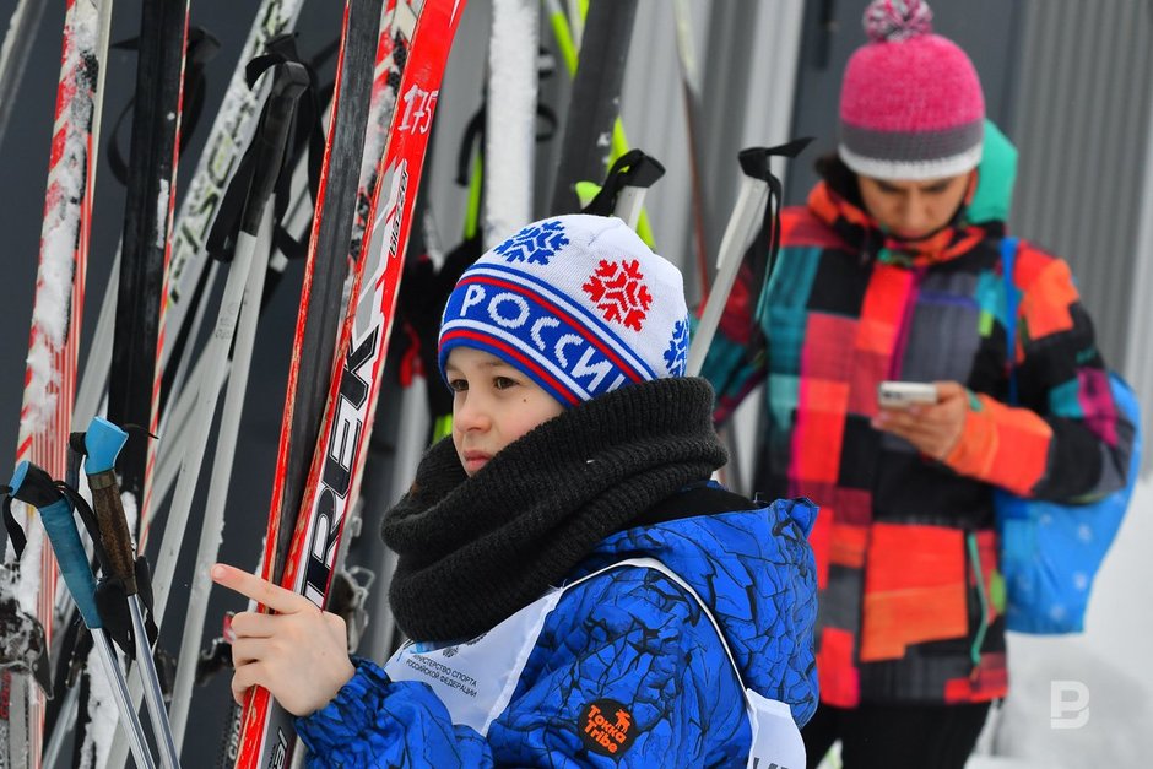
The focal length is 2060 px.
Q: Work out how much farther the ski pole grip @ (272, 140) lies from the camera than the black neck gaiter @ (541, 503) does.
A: approximately 0.44 m
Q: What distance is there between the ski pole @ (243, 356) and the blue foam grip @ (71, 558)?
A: approximately 0.53 m
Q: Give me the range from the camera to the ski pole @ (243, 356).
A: approximately 2.10 m
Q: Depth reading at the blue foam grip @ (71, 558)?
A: approximately 1.59 m
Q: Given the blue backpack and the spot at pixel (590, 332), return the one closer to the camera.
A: the spot at pixel (590, 332)
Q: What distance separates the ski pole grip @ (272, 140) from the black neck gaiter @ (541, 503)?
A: approximately 0.62 m
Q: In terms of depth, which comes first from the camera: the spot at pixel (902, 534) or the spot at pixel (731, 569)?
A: the spot at pixel (731, 569)
